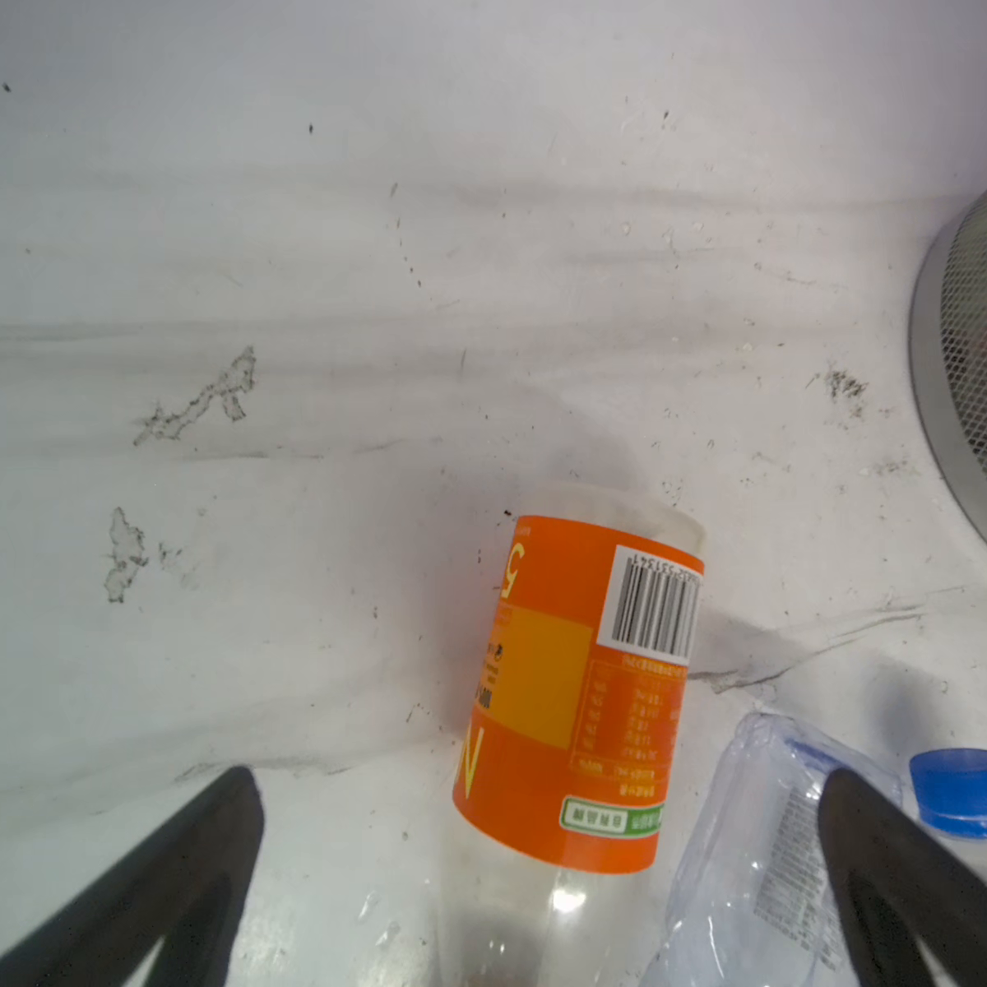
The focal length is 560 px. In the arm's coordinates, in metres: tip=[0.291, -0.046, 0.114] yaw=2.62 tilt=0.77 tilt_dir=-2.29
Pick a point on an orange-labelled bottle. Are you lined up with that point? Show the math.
Orange-labelled bottle: pixel (572, 684)
Going straight down, the gripper lands at: (514, 757)
Gap right in the picture ~ 0.013 m
Gap up in the picture ~ 0.016 m
Picture right, in the arm's axes = (cos(yaw), sin(yaw)) = (cos(2.62), sin(2.62)) = (-0.867, 0.498)
Picture up, in the arm's axes = (-sin(yaw), cos(yaw)) = (-0.498, -0.867)
Move = gap right * picture right + gap up * picture up = 0.013 * (-0.867, 0.498) + 0.016 * (-0.498, -0.867) = (-0.019, -0.007) m
New position = tip + move = (0.291, -0.046) + (-0.019, -0.007) = (0.272, -0.053) m
Distance to move = sqrt((-0.019)**2 + (-0.007)**2) = 0.02025 m
Lined up (within 0.02 m)? 0.02025 >= 0.02, so no
